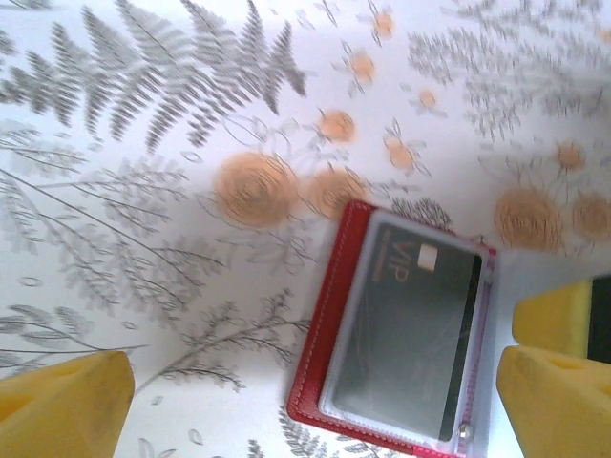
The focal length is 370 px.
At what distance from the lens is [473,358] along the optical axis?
168 millimetres

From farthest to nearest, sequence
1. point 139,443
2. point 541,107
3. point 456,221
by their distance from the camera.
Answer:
point 541,107 → point 456,221 → point 139,443

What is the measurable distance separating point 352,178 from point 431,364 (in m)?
0.097

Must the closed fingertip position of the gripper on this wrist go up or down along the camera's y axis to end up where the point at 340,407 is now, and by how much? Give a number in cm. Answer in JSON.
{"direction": "down", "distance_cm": 4.2}

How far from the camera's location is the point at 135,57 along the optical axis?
0.198 m

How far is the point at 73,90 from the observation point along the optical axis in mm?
188

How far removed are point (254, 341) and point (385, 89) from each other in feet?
0.506

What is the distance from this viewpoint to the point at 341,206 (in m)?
0.189

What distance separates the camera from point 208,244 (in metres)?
0.176

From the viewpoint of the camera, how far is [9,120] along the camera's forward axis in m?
0.180

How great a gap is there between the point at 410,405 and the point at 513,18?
0.806ft

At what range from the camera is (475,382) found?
16.5 centimetres

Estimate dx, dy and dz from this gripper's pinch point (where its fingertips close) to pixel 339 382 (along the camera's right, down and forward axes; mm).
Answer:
(11, 32, 66)

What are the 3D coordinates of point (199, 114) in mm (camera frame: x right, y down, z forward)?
(-57, -60, 193)

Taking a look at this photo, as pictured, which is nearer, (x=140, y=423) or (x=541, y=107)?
(x=140, y=423)

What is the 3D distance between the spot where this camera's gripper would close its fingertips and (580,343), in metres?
0.081

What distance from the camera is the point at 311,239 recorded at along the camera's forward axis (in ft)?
0.599

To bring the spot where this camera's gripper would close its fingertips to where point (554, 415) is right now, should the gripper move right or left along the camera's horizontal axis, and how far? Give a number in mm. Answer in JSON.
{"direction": "right", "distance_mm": 47}

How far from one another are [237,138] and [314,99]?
0.049 metres

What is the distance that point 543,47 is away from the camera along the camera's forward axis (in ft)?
0.777

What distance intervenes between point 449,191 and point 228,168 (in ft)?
0.384

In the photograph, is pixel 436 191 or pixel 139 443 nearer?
pixel 139 443

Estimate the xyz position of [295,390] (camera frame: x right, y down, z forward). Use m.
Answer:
(-0.006, 0.070, 0.160)

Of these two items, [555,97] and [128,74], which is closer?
[128,74]

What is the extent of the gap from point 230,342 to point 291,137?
0.107 meters

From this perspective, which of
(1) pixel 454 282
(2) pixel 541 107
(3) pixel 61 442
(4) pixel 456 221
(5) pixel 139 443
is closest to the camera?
(3) pixel 61 442

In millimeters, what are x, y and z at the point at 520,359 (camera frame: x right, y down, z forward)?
(49, 30, 84)
